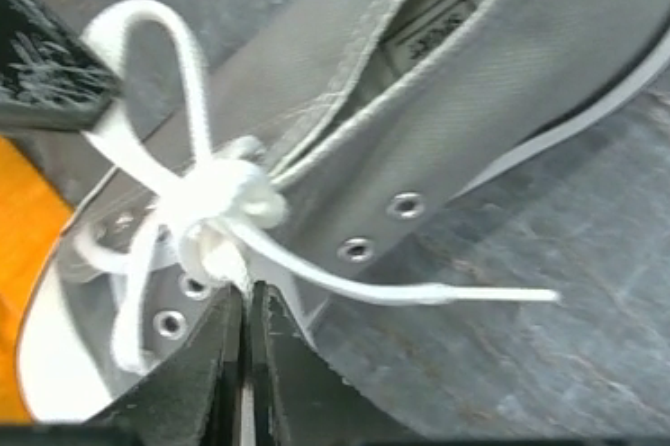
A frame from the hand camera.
Operator: Turning the image 90 degrees counterclockwise, in which half would the knot land, top or bottom?
A) top
B) bottom
Robot: B
Operator: Does dragging the knot leftward take it away from the middle of the image?
A) no
B) yes
Robot: B
